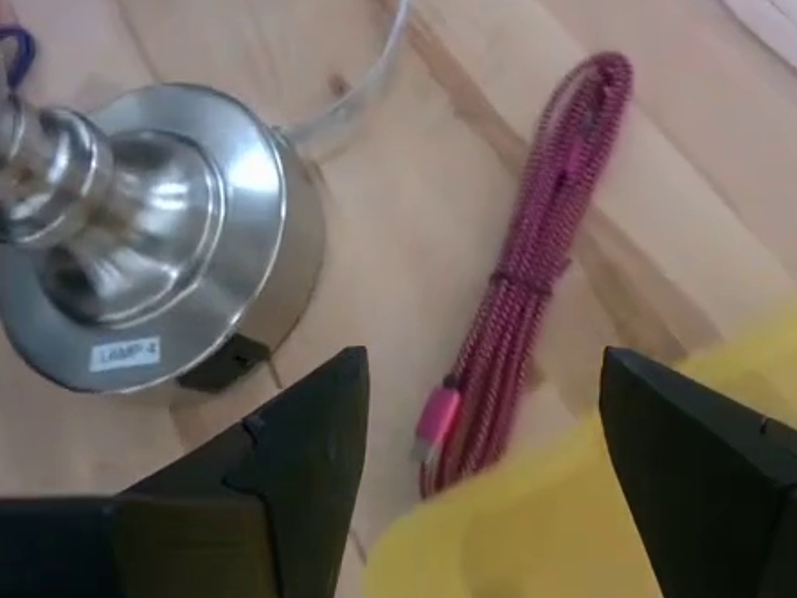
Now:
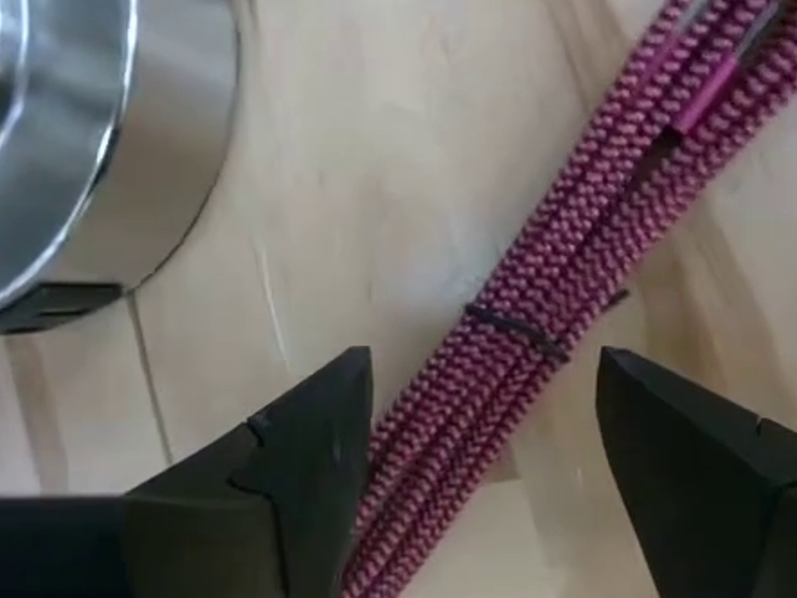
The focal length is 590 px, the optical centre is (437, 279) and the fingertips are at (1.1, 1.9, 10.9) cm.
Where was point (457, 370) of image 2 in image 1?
[496, 309]
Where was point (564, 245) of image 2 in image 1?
[530, 233]
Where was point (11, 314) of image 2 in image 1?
[212, 366]
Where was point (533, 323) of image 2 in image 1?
[527, 277]
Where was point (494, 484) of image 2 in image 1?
[531, 387]
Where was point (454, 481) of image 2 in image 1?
[507, 391]
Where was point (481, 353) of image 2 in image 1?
[505, 298]
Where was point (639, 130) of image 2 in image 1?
[548, 176]
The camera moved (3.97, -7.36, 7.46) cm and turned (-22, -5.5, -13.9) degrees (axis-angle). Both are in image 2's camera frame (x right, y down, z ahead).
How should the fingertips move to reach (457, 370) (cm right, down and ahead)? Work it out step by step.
In image 1: (496, 309)
Lens distortion: small
With the camera's turn undone = (496, 309) rotated by (22, 5.5, 13.9) degrees = (578, 98)
Shift in y = 98 - 370 = -272 px
Pixels from centre = 98 - 279 = -181 px
Depth = (focal length * move down - pixels from centre * move ahead) / shift = (590 * (-7.36) - (-181) * 7.46) / (-272) = (-4342.4 - (-1350.26)) / (-272) = -2992.14 / (-272) = 11.0 cm
Right of the camera = (x - centre x) * depth / focal length = (457 - 437) * 11.0 / 590 = 0.4 cm
Down from the camera = (y - centre y) * depth / focal length = (370 - 279) * 11.0 / 590 = 1.7 cm
From the fingertips = (right, down, depth) - fingertips = (0.4, 1.7, 11.0) - (1.1, 1.9, 10.9) = (-0.7, -0.2, 0.1) cm
Between the fingers? yes
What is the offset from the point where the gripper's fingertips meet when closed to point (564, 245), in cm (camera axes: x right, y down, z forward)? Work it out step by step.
In image 1: (530, 233)
Lens distortion: small
With the camera's turn undone = (530, 233) rotated by (22, 5.5, 13.9) degrees = (642, 20)
Shift in y = 20 - 245 = -225 px
Pixels from centre = 20 - 279 = -259 px
Depth = (focal length * move down - pixels from centre * move ahead) / shift = (590 * (-7.36) - (-259) * 7.46) / (-225) = (-4342.4 - (-1932.14)) / (-225) = -2410.26 / (-225) = 10.7 cm
Right of the camera = (x - centre x) * depth / focal length = (564 - 437) * 10.7 / 590 = 2.3 cm
Down from the camera = (y - centre y) * depth / focal length = (245 - 279) * 10.7 / 590 = -0.6 cm
From the fingertips = (right, down, depth) - fingertips = (2.3, -0.6, 10.7) - (1.1, 1.9, 10.9) = (1.2, -2.5, -0.2) cm
Between the fingers? no
